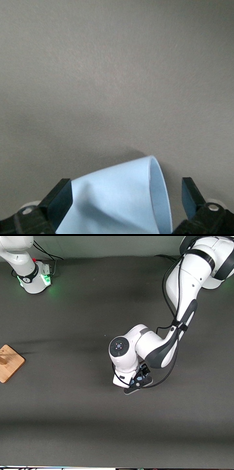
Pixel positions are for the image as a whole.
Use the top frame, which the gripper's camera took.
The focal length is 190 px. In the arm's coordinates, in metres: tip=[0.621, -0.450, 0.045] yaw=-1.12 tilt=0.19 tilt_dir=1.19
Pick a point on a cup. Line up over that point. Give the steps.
Cup: pixel (113, 202)
Going straight down, the gripper lands at: (127, 190)
Offset right in the picture ≈ -0.007 m
Offset up in the picture ≈ -0.002 m
Picture right, in the arm's axes = (cos(yaw), sin(yaw)) = (cos(-1.12), sin(-1.12)) = (0.436, -0.900)
Picture up, in the arm's axes = (-sin(yaw), cos(yaw)) = (0.900, 0.436)
Move = offset right × picture right + offset up × picture up = -0.007 × (0.436, -0.900) + (-0.002) × (0.900, 0.436) = (-0.005, 0.005) m
New position = tip + move = (0.621, -0.450) + (-0.005, 0.005) = (0.616, -0.445) m
Length of the move = √((-0.005)² + 0.005²) = 0.007 m
Lined up before the move (within 0.02 m)? 0.007 < 0.02, so yes
